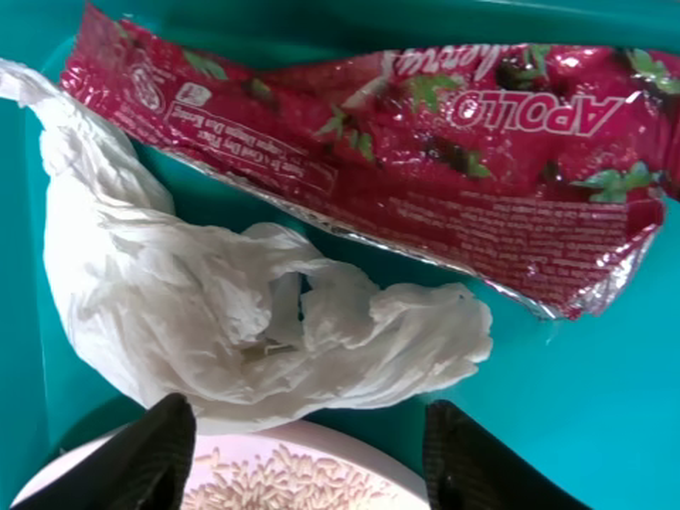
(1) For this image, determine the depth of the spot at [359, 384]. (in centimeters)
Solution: ~11.0 cm.
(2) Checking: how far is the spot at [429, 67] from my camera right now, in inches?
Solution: ~4.0 in.
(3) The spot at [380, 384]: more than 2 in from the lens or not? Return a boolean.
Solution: True
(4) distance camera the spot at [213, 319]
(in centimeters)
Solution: ~10.9 cm.
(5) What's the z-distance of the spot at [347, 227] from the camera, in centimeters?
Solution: ~9.9 cm.
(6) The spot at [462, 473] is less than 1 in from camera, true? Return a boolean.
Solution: False
